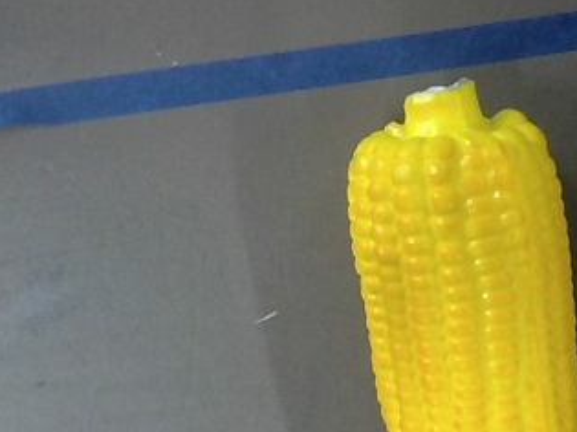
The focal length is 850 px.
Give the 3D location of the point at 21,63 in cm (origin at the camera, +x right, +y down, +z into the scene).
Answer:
(-6.5, -3.7, 22.1)

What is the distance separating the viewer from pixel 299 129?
22.1 centimetres

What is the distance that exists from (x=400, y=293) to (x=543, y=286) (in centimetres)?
3.2

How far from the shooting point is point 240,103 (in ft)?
0.723

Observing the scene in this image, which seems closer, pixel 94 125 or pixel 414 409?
pixel 414 409

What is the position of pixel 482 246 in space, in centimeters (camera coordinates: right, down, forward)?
(4.2, 0.6, 17.9)

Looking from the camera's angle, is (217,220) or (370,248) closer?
(370,248)

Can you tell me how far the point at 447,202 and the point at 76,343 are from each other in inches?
4.40

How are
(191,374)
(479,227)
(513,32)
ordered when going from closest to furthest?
(479,227)
(513,32)
(191,374)

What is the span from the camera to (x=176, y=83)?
0.722 ft

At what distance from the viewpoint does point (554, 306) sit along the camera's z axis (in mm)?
187

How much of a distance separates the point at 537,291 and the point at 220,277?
0.282 ft

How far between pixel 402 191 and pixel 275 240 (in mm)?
53

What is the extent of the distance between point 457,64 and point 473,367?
3.10 inches

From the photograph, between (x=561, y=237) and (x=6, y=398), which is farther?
(x=6, y=398)

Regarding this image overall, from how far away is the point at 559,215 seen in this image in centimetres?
18.9

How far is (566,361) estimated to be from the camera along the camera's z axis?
191 mm

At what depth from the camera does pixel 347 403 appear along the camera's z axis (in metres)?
0.234

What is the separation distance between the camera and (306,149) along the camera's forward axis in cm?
22.2

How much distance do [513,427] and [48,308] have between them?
4.91 inches

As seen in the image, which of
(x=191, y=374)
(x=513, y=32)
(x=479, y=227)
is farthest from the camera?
(x=191, y=374)

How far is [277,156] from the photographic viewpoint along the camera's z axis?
22.2 cm

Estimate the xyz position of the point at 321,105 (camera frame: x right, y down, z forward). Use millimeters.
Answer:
(9, -28, 219)
